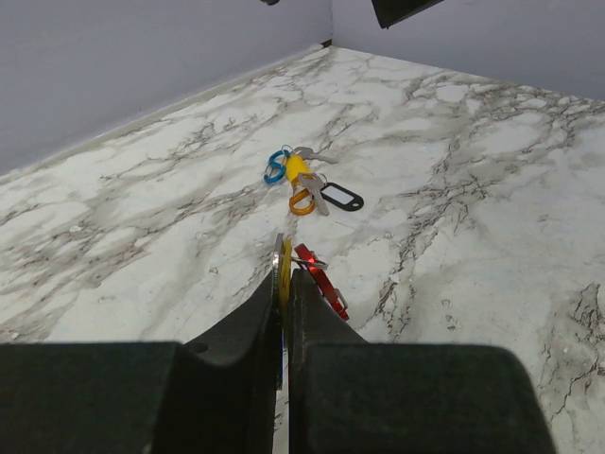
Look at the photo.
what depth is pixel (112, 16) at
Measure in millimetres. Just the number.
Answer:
440
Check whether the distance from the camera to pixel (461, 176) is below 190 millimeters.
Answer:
No.
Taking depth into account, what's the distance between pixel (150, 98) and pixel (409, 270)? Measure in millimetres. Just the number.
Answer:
442
